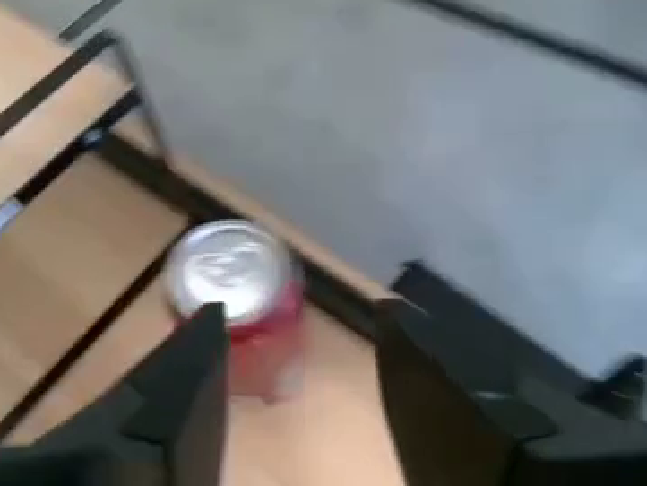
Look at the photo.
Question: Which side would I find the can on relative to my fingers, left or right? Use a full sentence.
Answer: To reach the can, the hand has to go left.

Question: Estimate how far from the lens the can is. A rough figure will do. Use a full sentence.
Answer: From the lens, the can is about 265 mm away.

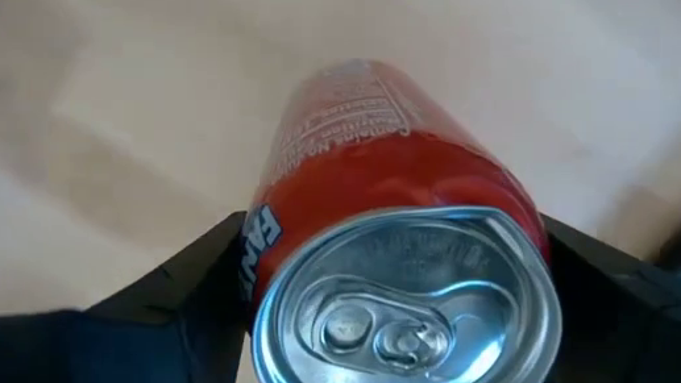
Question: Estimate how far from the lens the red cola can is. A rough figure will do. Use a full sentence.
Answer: From the lens, the red cola can is about 68 mm away.

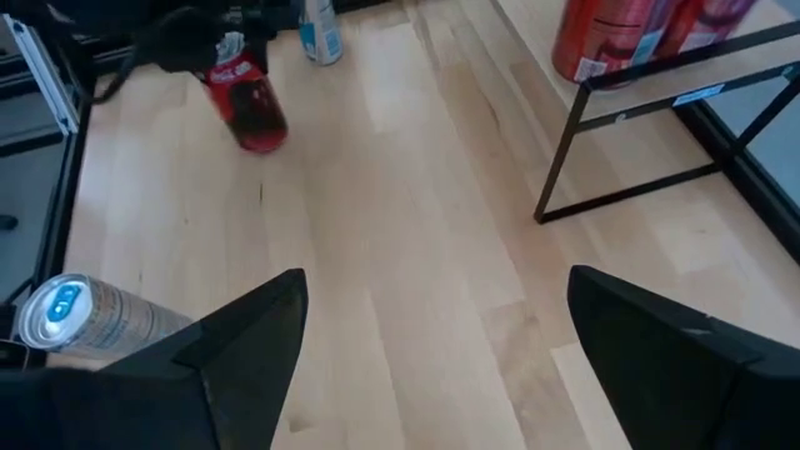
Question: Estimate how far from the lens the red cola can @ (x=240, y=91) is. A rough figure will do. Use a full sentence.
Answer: From the lens, the red cola can @ (x=240, y=91) is about 409 mm away.

